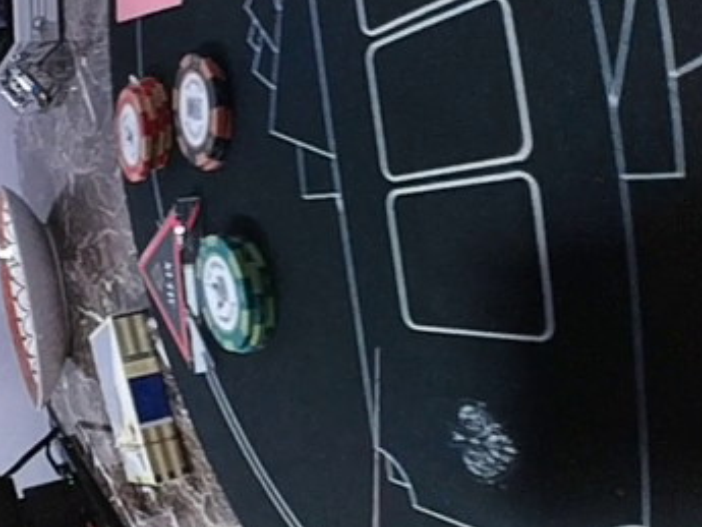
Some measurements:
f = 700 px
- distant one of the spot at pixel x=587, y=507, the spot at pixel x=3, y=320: the spot at pixel x=3, y=320
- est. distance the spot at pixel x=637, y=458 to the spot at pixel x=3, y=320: 30.6 inches
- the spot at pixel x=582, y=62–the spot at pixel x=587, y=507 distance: 3.4 inches
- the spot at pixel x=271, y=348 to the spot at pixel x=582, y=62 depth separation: 4.7 inches
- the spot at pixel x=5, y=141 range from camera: 28.2 inches
